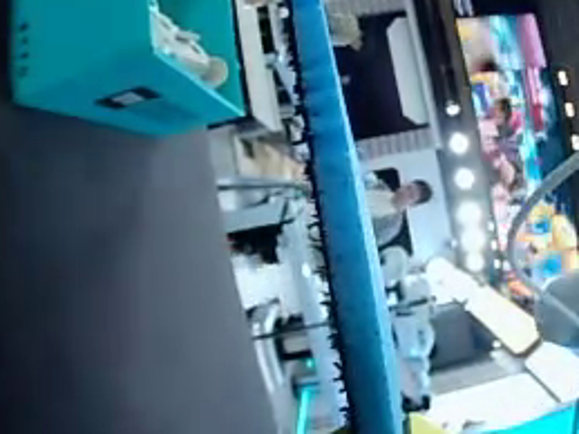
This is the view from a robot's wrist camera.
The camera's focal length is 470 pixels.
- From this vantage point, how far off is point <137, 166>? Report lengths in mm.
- 606 mm
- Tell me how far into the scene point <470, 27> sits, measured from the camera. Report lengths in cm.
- 617 cm
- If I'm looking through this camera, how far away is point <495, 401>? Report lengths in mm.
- 4311 mm
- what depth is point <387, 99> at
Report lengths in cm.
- 659 cm
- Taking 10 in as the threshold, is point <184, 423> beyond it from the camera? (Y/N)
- Y
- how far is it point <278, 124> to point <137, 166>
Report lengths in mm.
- 2052 mm
